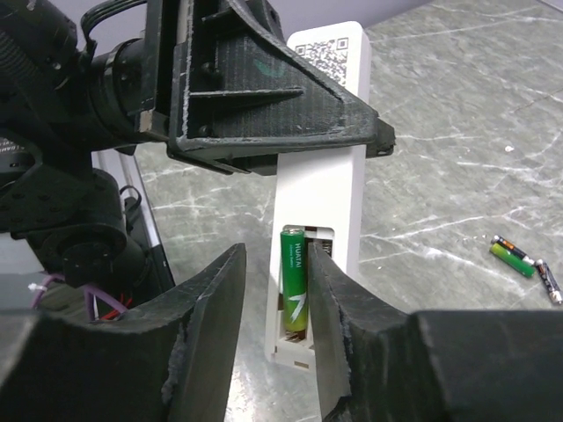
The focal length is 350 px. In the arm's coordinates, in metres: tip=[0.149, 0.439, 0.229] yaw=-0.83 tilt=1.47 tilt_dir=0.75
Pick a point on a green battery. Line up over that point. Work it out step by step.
Green battery: at (294, 268)
Spot straight below the gripper: (275, 251)
Offset right in the image ≈ 0.007 m
Offset up in the image ≈ -0.007 m
Image right, in the arm's axes = (cos(yaw), sin(yaw)) = (cos(-0.83), sin(-0.83)) = (0.675, -0.738)
Image up, in the arm's axes = (-sin(yaw), cos(yaw)) = (0.738, 0.675)
Move = offset right · image right + offset up · image up = 0.007 · (0.675, -0.738) + (-0.007) · (0.738, 0.675) = (0.000, -0.010) m
Goal = tip + move = (0.149, 0.439) + (0.000, -0.010) = (0.149, 0.429) m
Length of the move = √(0.000² + (-0.010)²) = 0.010 m
Lined up before the move (within 0.02 m)? 0.010 < 0.02, so yes
